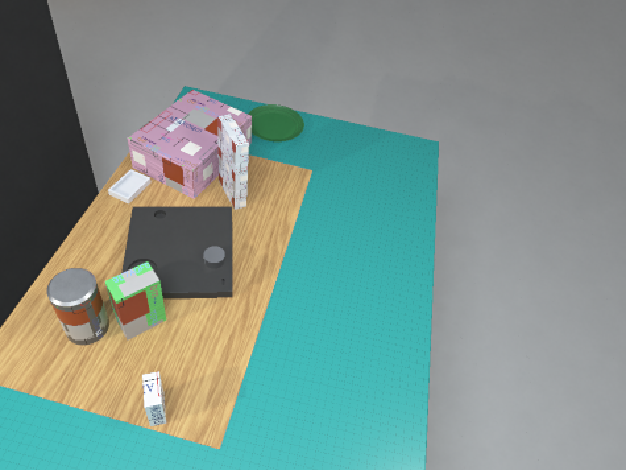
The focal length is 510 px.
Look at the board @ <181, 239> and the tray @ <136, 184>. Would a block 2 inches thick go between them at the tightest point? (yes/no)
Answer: No
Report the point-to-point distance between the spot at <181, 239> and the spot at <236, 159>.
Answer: 7 inches
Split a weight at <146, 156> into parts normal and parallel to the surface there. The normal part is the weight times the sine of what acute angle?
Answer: 1°
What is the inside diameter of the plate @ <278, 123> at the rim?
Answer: 5 inches
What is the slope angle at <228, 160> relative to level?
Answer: 90°
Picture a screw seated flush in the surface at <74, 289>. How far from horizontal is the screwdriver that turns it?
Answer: 90°
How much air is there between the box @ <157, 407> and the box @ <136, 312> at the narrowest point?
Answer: 4 inches
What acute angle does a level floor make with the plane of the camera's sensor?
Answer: 40°
